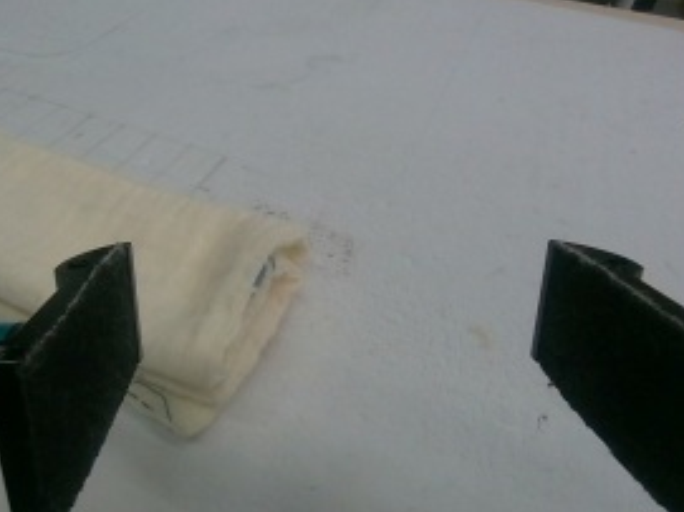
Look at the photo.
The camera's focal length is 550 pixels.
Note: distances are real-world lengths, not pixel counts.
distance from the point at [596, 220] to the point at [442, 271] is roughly 76 millimeters
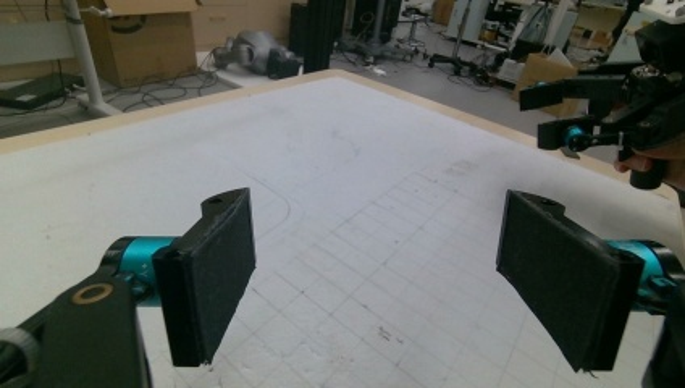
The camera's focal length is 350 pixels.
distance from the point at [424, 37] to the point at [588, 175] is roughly 4343 millimeters
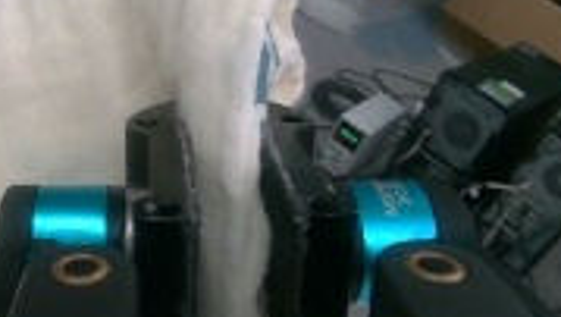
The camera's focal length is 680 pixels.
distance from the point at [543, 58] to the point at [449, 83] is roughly 368 millimeters
